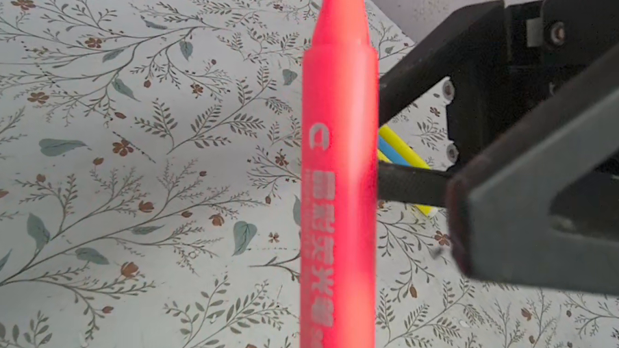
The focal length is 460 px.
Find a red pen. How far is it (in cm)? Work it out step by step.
Pixel: (341, 66)
Opposite edges: (301, 237), (375, 237)
Span in pixels = 375 − 301 = 74 px
Physical span ≈ 1.4 cm
Distance = focal length × physical span / span in pixels = 460 × 1.4 / 74 = 8.7 cm
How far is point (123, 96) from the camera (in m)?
0.430
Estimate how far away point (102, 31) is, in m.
0.474
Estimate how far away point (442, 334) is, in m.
0.400
